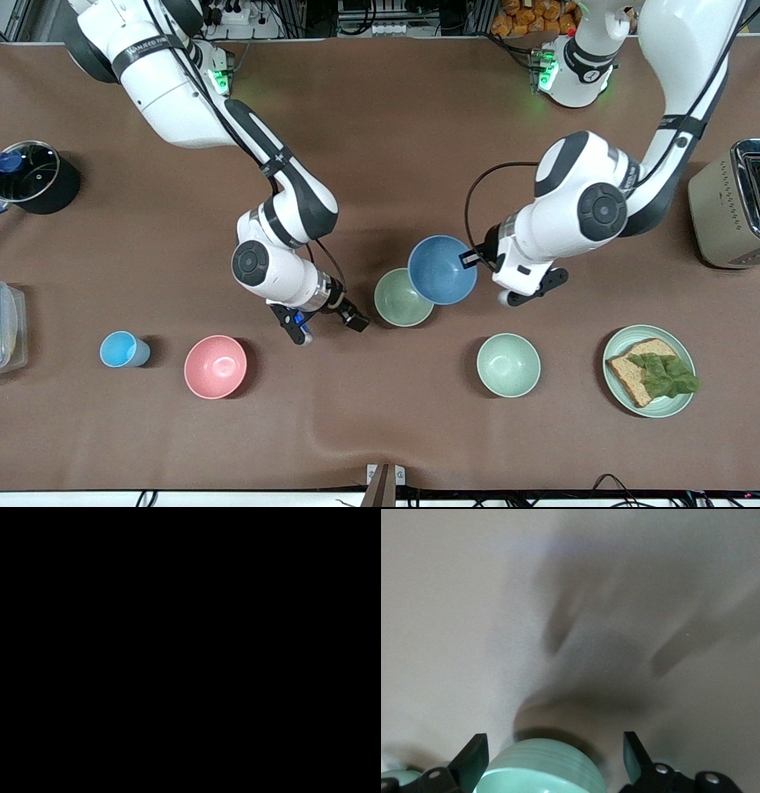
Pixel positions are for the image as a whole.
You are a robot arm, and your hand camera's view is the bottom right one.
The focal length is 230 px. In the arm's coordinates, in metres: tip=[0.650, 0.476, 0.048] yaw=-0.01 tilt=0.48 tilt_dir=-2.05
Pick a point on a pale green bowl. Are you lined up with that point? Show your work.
Pale green bowl: pixel (544, 769)
Spot straight below the gripper: (570, 694)
Error right in the image ≈ -0.008 m
Error up in the image ≈ -0.025 m
Image right, in the arm's axes = (cos(yaw), sin(yaw)) = (cos(-0.01), sin(-0.01)) = (1.000, -0.010)
Image up, in the arm's axes = (-sin(yaw), cos(yaw)) = (0.010, 1.000)
Move = error right · image right + error up · image up = -0.008 · (1.000, -0.010) + (-0.025) · (0.010, 1.000) = (-0.008, -0.025) m
Target = tip + move = (0.650, 0.476) + (-0.008, -0.025) = (0.642, 0.451) m
Length of the move = √((-0.008)² + (-0.025)²) = 0.026 m
Lined up (within 0.02 m)? 0.026 ≥ 0.02, so no
